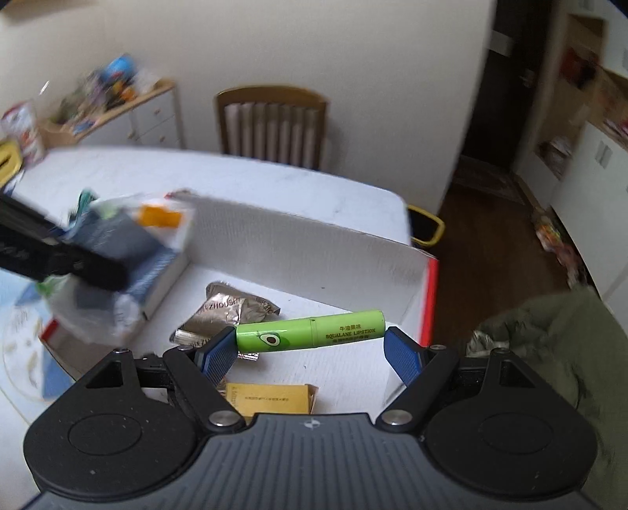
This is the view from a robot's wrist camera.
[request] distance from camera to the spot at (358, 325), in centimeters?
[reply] 13.7 centimeters
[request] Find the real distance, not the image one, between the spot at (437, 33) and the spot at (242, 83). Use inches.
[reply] 31.4 inches
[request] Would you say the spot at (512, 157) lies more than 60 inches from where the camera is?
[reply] yes
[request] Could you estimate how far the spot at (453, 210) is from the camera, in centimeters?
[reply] 180.5 centimeters
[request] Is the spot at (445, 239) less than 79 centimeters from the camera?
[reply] no
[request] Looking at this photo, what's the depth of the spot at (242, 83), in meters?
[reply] 1.033 meters
